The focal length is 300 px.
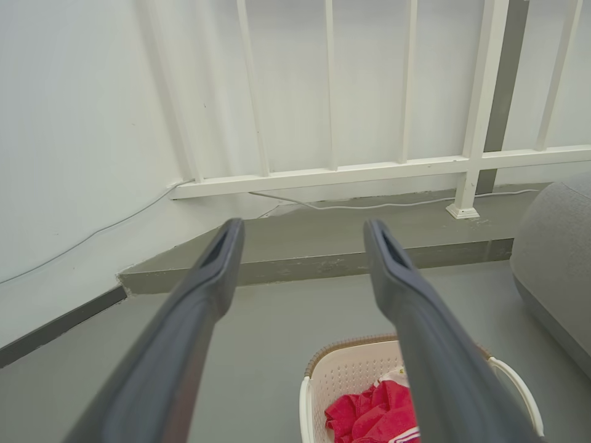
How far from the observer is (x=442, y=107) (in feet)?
3.218

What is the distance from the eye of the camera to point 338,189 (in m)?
1.088

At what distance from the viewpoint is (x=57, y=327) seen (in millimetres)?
720

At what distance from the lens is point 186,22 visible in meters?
0.705

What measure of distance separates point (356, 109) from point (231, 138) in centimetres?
42.0

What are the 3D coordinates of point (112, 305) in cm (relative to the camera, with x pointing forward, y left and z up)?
(80.6, 49.9, -22.9)

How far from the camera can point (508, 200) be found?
3.167ft

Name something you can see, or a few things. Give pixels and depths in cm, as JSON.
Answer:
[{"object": "basket", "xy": [343, 375], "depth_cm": 50.2}]

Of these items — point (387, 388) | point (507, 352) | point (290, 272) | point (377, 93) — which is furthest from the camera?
point (377, 93)

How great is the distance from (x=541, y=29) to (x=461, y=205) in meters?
0.570

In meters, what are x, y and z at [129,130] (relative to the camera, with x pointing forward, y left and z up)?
(0.697, 0.397, 0.218)

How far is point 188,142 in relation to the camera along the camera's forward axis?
779 mm

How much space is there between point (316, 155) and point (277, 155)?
0.136 m

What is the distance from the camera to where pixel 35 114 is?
0.562 meters

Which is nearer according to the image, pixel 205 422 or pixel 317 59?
pixel 205 422

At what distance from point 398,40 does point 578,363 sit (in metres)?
0.897

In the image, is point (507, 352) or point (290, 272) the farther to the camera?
point (290, 272)

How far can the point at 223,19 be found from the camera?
77.2 cm
